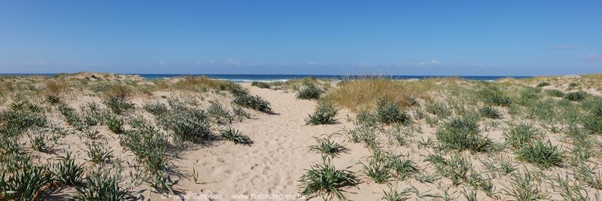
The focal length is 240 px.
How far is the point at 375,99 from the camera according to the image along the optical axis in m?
7.28

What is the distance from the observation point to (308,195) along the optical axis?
2967 mm

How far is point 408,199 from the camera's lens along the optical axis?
2768 mm

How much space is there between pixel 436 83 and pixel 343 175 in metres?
15.7

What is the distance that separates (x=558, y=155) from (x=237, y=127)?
5.61m

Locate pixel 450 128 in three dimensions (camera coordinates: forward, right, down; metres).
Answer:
(4.34, 2.68, 0.50)

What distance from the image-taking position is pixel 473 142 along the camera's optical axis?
387cm

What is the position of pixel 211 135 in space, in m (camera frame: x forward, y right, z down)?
(4.94, -1.84, 0.71)

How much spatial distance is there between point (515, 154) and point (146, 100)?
939 centimetres

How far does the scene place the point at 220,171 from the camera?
354 centimetres

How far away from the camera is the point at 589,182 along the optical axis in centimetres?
270

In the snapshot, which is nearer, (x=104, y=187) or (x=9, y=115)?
(x=104, y=187)

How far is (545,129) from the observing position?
481 centimetres

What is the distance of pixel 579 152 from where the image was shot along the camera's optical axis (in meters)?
3.41

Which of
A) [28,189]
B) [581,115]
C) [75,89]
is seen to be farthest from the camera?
[75,89]

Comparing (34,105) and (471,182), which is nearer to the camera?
(471,182)

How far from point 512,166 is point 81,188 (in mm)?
5159

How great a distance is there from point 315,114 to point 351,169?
2.87 m

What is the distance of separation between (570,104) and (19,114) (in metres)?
14.6

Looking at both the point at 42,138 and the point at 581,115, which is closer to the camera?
the point at 42,138

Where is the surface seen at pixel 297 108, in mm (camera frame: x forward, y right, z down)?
(8883, -124, 304)

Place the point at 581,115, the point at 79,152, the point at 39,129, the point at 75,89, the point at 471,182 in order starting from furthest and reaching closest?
the point at 75,89 → the point at 581,115 → the point at 39,129 → the point at 79,152 → the point at 471,182

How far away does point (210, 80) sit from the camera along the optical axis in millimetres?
11688
